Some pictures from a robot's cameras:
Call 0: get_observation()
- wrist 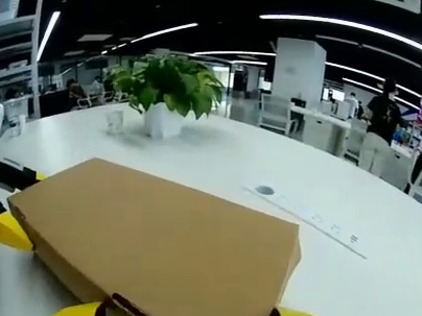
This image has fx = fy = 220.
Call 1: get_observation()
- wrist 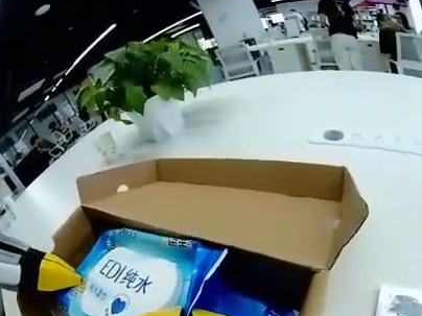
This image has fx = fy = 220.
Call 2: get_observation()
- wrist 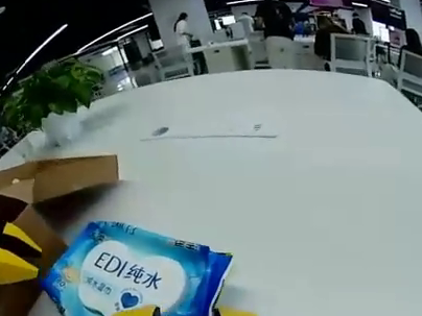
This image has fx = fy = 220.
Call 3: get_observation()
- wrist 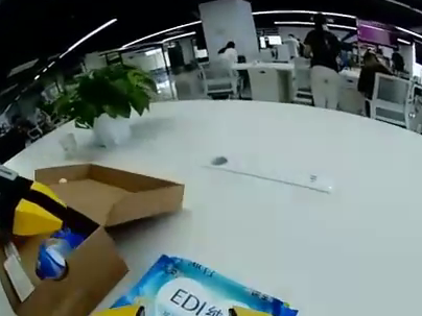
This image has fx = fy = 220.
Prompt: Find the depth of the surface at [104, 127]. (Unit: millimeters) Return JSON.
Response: {"estimate_mm": 701}

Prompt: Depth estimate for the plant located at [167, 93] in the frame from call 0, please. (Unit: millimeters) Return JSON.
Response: {"estimate_mm": 651}

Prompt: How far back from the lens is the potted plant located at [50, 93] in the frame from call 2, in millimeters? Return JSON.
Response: {"estimate_mm": 553}

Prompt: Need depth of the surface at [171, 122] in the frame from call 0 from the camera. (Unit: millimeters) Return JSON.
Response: {"estimate_mm": 755}

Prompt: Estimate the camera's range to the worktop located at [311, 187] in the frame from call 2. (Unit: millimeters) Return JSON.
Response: {"estimate_mm": 252}

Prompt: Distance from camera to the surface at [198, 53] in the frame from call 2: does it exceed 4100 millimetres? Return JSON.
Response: {"estimate": false}

